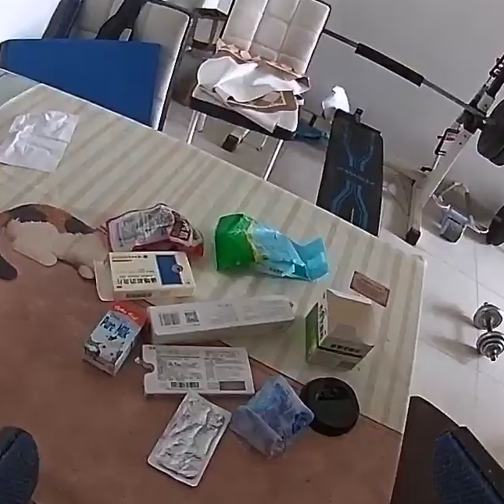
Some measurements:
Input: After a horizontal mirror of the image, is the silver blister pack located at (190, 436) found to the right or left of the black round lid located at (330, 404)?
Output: Right
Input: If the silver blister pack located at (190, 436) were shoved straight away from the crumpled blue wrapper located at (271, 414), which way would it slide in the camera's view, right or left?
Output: Left
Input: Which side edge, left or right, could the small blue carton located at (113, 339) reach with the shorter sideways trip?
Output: Left
